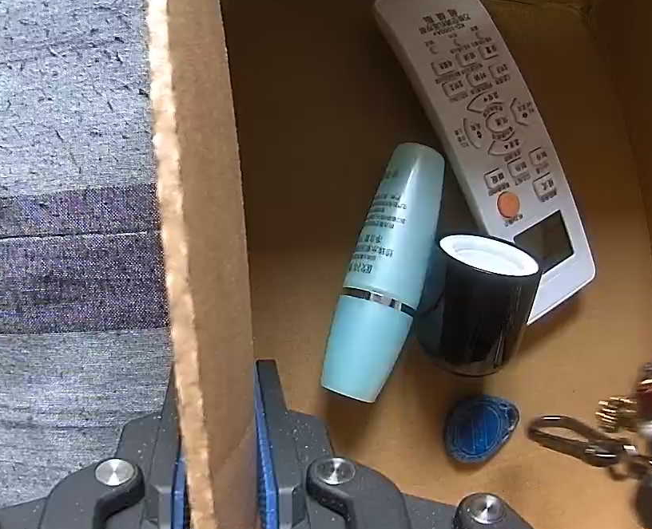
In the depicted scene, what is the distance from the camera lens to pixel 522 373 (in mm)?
189

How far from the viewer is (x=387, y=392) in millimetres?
177

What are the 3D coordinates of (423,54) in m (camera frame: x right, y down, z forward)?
(0.038, -0.075, 0.167)

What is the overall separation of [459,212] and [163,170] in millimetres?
141

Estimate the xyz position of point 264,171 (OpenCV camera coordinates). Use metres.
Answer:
(-0.021, -0.033, 0.172)

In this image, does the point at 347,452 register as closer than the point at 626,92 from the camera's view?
Yes

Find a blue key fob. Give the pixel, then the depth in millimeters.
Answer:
[480, 429], 179 millimeters

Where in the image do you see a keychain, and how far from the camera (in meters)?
(620, 429), 0.199 meters

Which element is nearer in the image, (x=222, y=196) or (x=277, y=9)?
(x=222, y=196)

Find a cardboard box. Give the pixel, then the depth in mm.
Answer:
(196, 178), 69 mm

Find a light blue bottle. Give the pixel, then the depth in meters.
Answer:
(380, 274), 0.155 meters

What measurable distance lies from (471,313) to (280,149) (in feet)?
0.287

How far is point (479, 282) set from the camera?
14.3 cm

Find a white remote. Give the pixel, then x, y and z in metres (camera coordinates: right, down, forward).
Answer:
(492,130), at (0.063, -0.048, 0.172)

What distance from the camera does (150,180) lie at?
169mm

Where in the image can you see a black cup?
[480, 305]

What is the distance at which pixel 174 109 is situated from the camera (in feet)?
0.203

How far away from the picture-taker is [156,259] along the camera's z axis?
167 mm

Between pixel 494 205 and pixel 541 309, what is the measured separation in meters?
0.044

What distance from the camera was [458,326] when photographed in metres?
0.150

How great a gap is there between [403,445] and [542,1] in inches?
8.42

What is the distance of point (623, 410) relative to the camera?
200 millimetres
